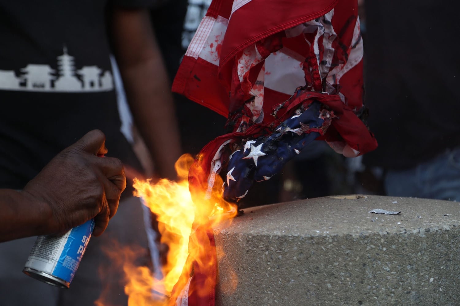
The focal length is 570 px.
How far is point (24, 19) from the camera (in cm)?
105.0
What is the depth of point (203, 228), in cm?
84.7
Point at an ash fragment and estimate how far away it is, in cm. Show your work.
Position in the image: (384, 212)
Opposite edges: (369, 211), (400, 213)
Size in pixels = sqrt((400 - 369)^2 + (213 - 211)^2) = 31 px
True size ≈ 4.5 cm
Distance = focal length * true size / size in pixels = 570 * 4.5 / 31 = 82.7 cm
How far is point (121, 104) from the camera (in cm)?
122.4
